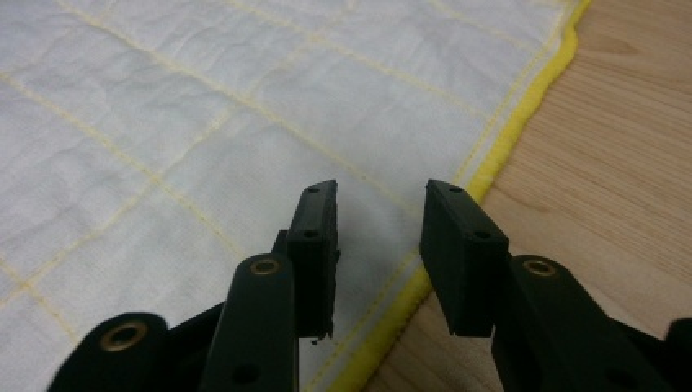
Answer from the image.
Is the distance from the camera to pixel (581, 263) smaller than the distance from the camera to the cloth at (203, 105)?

Yes.

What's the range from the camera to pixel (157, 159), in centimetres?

The camera is 13.2 centimetres from pixel (157, 159).

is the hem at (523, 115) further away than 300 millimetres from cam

No.

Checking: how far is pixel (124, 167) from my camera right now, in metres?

0.130 metres.

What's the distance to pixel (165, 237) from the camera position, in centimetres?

Close to 11.6 centimetres.

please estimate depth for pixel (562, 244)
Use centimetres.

Maybe 11.1 centimetres.

